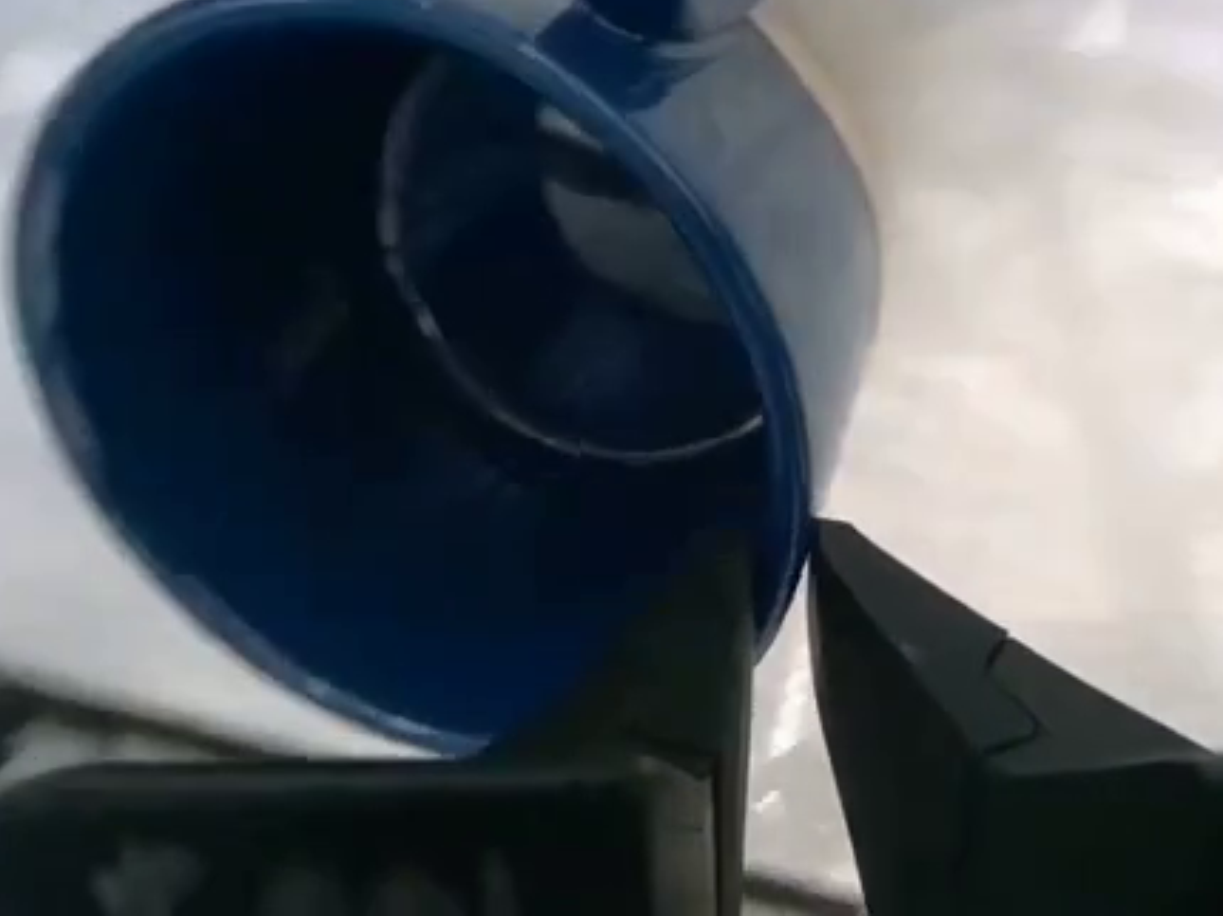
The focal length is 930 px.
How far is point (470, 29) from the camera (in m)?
0.083
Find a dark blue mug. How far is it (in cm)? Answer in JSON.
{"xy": [447, 260], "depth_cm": 17.7}
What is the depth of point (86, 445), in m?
0.124
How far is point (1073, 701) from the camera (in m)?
0.066
